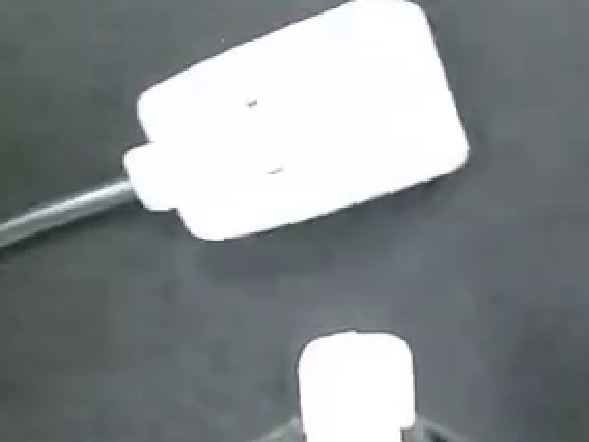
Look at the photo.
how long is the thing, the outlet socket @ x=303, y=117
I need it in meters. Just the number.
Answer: 0.061
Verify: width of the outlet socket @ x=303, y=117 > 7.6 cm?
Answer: nope
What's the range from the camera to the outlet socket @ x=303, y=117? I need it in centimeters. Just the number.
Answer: 16.6
